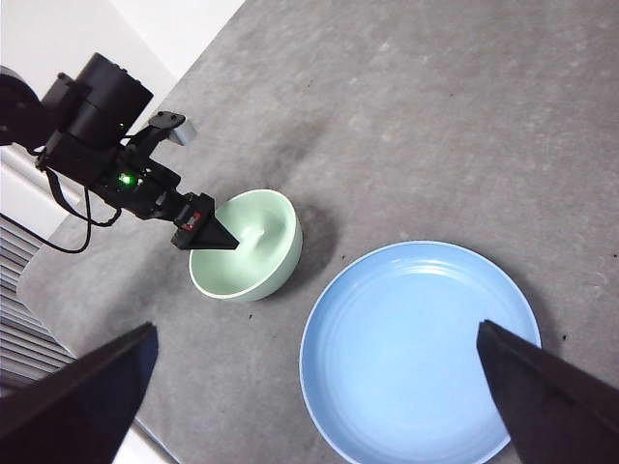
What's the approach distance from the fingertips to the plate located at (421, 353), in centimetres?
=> 20.4 centimetres
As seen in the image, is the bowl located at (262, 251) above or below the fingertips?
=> above
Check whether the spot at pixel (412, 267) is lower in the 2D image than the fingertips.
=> no
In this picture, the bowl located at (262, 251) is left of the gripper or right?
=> left
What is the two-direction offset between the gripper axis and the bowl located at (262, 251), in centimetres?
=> left 6.4 centimetres, then down 13.6 centimetres
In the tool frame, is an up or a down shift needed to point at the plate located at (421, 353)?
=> down
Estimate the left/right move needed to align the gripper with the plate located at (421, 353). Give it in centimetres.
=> right 8.8 centimetres
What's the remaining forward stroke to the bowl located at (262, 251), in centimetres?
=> 36.4 centimetres
